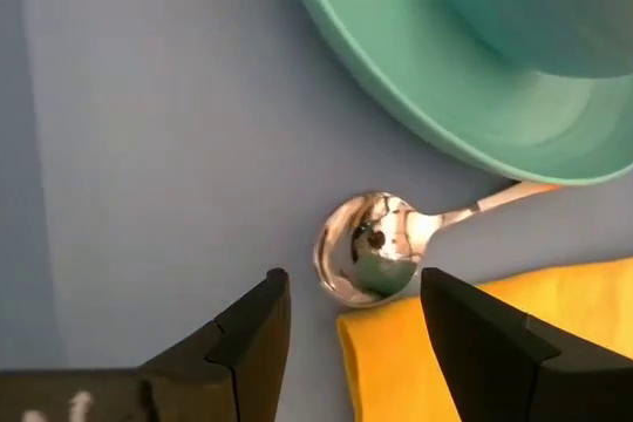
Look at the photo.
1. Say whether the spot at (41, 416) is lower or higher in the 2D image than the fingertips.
lower
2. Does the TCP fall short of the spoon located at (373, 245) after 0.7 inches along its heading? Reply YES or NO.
YES
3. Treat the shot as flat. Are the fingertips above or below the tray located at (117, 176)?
below
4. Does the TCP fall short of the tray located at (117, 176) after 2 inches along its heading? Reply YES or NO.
NO
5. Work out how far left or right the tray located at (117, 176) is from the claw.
3.1 inches left
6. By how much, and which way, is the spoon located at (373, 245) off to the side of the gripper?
0.4 inches right
